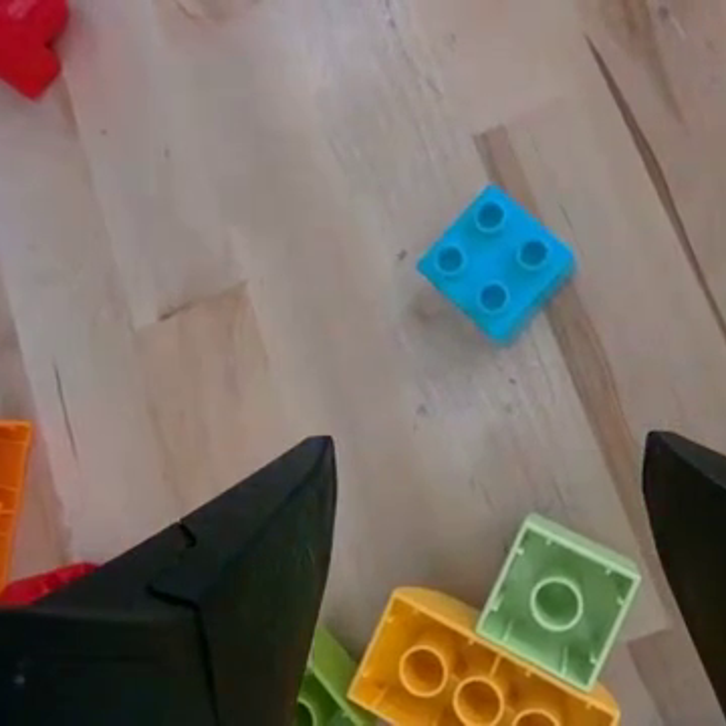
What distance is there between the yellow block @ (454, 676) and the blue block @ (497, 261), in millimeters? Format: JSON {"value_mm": 112}
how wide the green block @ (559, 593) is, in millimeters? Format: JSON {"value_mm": 32}
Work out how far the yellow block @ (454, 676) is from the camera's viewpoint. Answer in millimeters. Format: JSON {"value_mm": 173}
